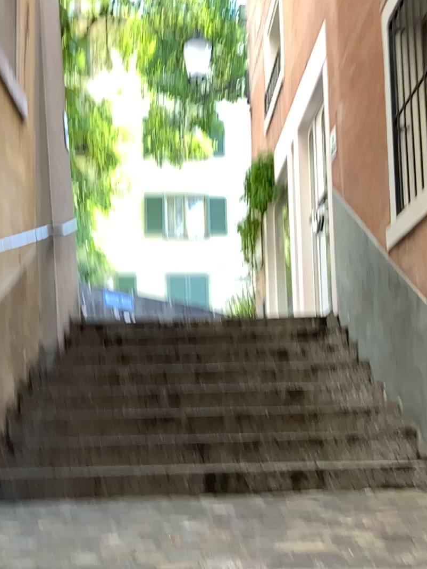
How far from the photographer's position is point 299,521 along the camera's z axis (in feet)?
8.79

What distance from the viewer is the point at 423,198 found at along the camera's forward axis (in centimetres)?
468

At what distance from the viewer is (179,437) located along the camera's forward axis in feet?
15.6

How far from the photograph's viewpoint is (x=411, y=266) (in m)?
4.91

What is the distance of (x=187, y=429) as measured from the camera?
16.0 feet
